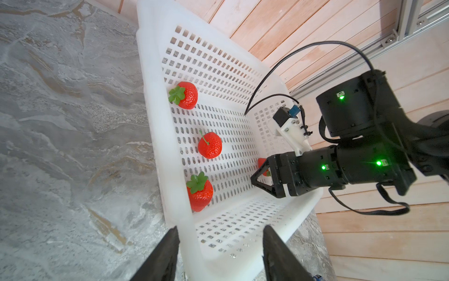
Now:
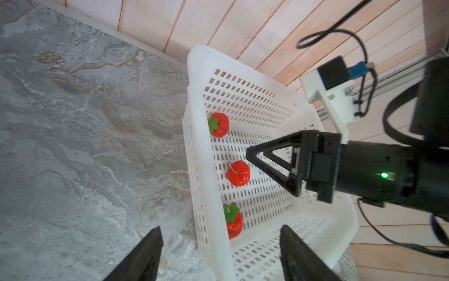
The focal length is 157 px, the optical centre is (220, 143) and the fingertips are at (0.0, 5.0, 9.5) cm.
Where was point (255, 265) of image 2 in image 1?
[225, 231]
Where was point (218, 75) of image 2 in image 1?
[180, 34]
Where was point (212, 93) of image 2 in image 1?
[175, 56]
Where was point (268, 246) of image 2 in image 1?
[239, 215]
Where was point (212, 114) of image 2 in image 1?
[179, 83]
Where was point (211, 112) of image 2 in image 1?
[177, 81]
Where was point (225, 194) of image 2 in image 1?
[195, 167]
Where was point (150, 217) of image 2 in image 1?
[103, 190]
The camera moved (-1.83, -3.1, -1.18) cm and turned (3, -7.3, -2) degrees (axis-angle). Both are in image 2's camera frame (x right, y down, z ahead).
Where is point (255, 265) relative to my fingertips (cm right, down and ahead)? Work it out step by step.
In image 1: (225, 231)
Lens distortion: small, but non-square pixels can throw off triangulation
Estimated depth ≈ 19.0 cm
Right of the camera ≈ 4.2 cm
Down from the camera ≈ 13.7 cm
From the fingertips = (right, down, depth) − fingertips = (4.2, 13.7, 19.0) − (0.0, 5.0, 9.5) = (4.2, 8.7, 9.5) cm
Would the fingertips close on that exact spot? no
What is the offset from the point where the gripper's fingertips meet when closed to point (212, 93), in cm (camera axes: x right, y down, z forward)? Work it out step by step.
In image 1: (175, 56)
Lens distortion: small
Without the rotation = (175, 56) rotated by (-3, 7.3, 2) degrees = (200, 67)
Parallax in y = 67 − 93 = -26 px
Pixels from centre = 67 − 143 = -76 px
Depth = (focal length × move down − pixels from centre × move ahead) ÷ parallax = (157 × (-3.1) − (-76) × (-1.18)) ÷ (-26) = (-486.7 − 89.68) ÷ (-26) = -576.38 ÷ (-26) = 22.2 cm
Right of the camera ≈ -1.2 cm
Down from the camera ≈ -6.7 cm
From the fingertips = (right, down, depth) − fingertips = (-1.2, -6.7, 22.2) − (0.0, 5.0, 9.5) = (-1.2, -11.7, 12.7) cm
Would the fingertips close on that exact spot? no
